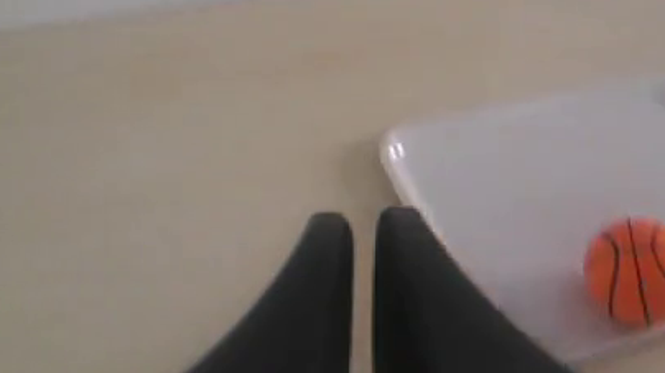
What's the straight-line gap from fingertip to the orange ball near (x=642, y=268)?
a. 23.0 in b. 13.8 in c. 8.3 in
b
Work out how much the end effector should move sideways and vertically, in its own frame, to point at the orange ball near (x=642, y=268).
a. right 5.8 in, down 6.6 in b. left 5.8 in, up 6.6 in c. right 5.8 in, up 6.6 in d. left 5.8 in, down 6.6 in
a
